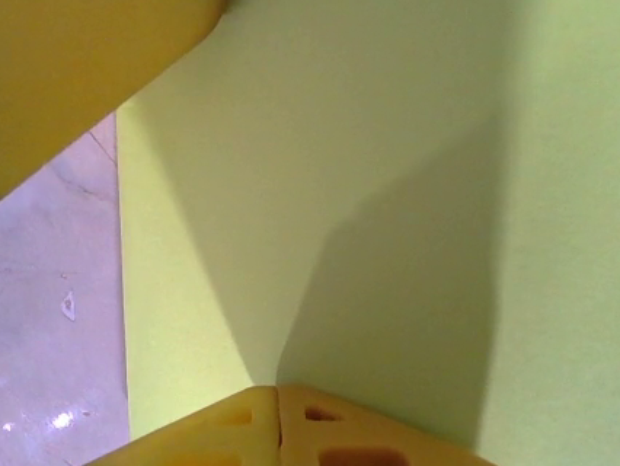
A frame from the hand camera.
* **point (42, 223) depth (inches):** 5.0
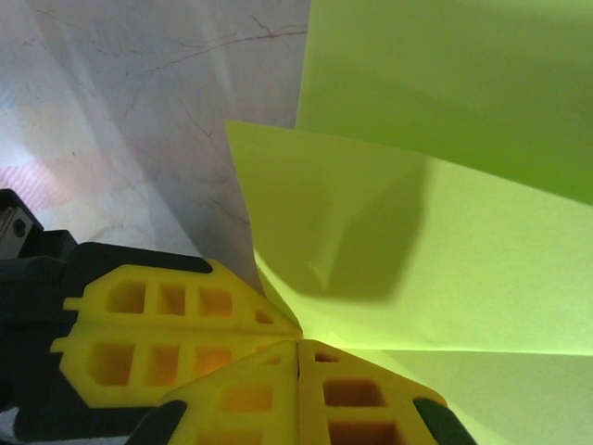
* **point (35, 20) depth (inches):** 6.9
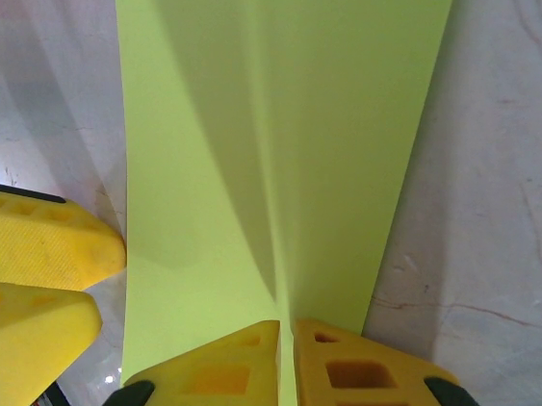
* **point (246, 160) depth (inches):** 3.5
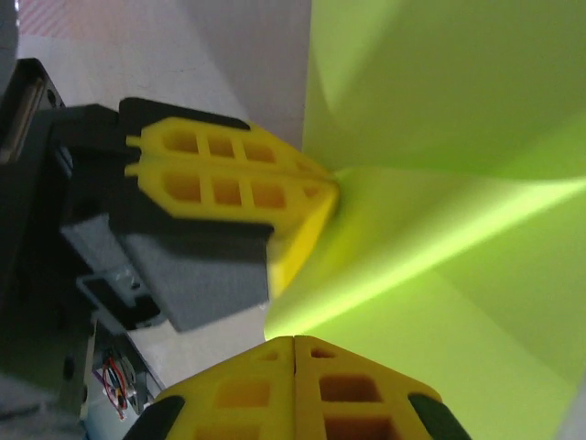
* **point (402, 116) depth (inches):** 4.1
